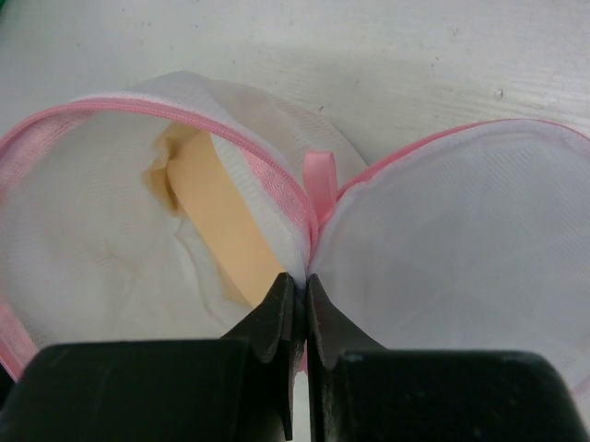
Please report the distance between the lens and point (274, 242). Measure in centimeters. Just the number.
13.5
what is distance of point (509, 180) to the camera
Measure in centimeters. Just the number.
17.3
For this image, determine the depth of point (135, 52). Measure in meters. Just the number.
0.296
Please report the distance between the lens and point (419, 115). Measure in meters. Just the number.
0.202
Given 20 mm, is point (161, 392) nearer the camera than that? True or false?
False
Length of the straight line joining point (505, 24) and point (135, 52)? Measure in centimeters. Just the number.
27.0
